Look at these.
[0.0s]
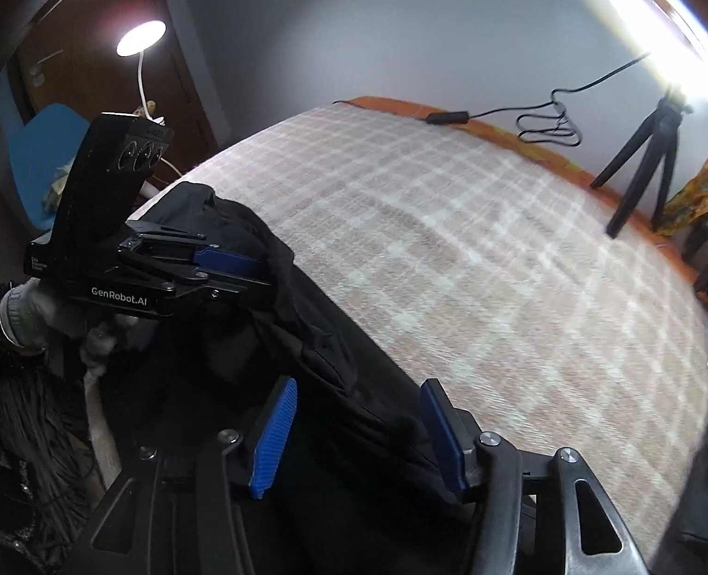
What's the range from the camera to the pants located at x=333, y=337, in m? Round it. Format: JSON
{"value_m": 0.16}
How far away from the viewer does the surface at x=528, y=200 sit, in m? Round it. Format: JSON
{"value_m": 0.24}
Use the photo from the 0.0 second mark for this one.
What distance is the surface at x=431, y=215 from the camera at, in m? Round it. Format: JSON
{"value_m": 0.24}
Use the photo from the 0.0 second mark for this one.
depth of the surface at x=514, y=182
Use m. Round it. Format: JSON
{"value_m": 0.26}
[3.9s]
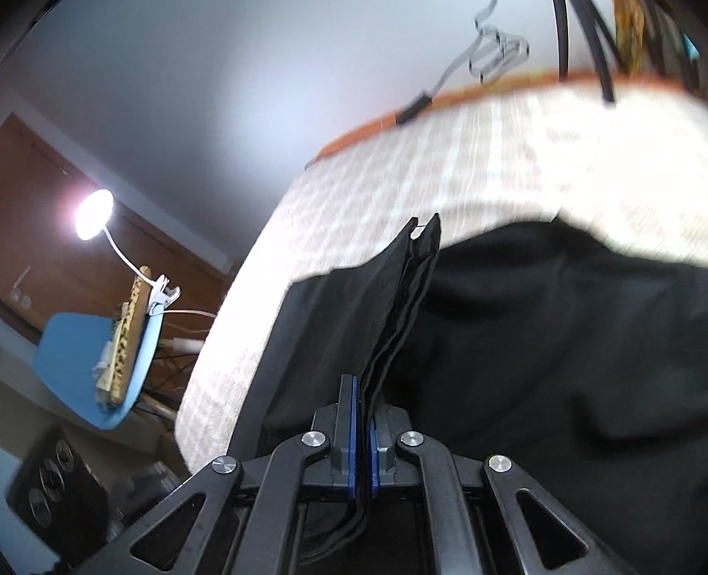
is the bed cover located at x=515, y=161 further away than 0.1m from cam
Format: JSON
{"value": true}
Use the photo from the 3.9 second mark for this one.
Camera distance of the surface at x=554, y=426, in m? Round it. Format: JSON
{"value_m": 0.10}
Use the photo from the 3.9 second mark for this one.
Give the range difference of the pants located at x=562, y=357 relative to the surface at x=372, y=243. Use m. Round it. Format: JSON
{"value_m": -0.15}
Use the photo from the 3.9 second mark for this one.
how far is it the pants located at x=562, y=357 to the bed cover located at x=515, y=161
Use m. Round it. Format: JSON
{"value_m": 0.18}
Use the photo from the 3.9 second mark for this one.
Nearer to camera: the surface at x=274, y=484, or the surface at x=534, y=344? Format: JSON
{"value": "surface at x=274, y=484"}
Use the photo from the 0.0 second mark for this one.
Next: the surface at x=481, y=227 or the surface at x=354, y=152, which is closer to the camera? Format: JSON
{"value": "surface at x=481, y=227"}
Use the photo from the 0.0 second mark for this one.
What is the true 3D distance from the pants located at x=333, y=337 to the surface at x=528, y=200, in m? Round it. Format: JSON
{"value_m": 0.23}
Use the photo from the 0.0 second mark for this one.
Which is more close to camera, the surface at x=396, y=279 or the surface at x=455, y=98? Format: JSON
{"value": "surface at x=396, y=279"}
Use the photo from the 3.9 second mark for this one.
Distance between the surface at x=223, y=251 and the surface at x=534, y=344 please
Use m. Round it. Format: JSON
{"value_m": 1.54}
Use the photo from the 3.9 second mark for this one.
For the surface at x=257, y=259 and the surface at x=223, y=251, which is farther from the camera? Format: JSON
{"value": "surface at x=223, y=251"}
